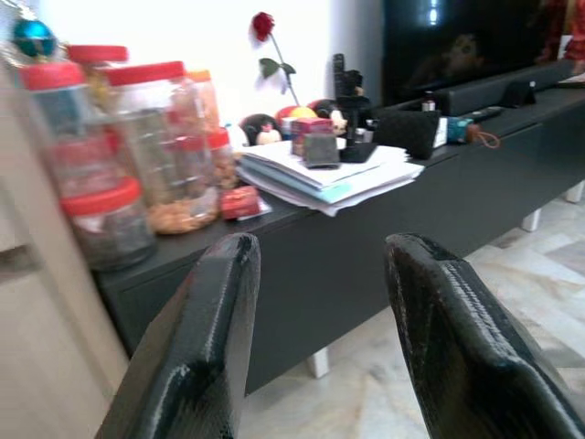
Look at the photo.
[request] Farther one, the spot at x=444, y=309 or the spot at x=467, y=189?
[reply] The spot at x=467, y=189 is deeper.
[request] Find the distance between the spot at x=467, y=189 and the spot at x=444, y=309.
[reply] Looks like 0.929 m.
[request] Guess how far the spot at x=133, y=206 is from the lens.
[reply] 0.522 m, roughly.
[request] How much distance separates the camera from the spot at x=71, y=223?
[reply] Looks like 0.489 m.
